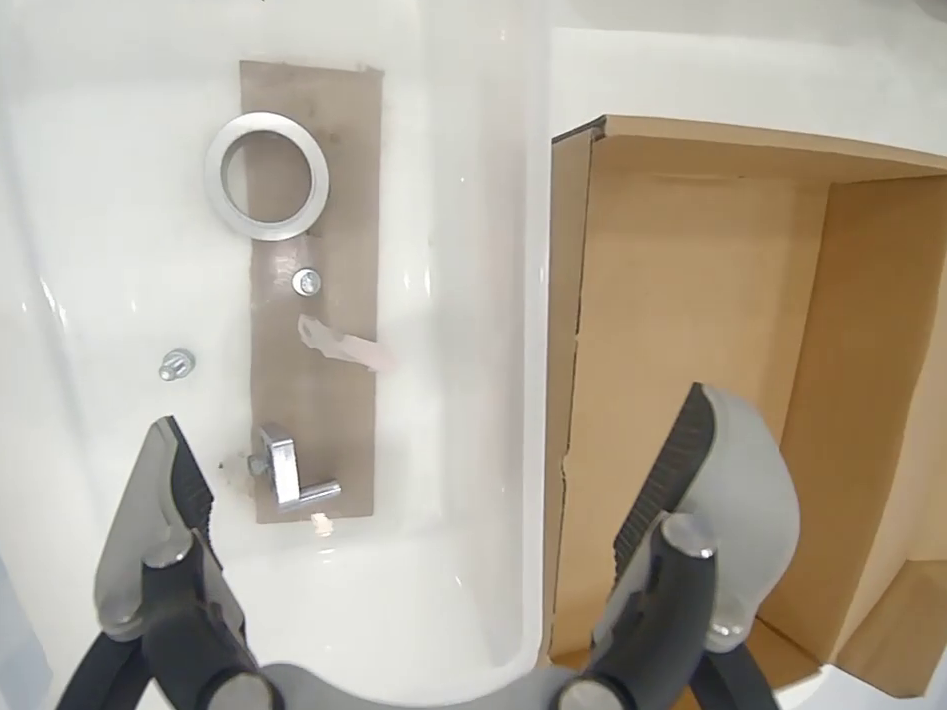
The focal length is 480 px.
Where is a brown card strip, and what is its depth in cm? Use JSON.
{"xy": [326, 402], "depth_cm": 24.5}
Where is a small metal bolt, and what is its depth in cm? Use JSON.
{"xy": [308, 281], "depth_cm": 22.3}
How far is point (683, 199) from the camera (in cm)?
25.2
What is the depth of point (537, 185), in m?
0.15
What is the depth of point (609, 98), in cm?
23.5
